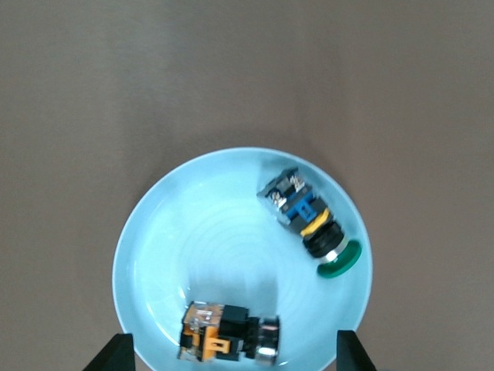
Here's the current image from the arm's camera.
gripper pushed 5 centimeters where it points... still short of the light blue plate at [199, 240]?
Yes
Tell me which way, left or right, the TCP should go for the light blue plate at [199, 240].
Left
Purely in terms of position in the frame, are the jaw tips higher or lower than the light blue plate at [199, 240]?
Lower
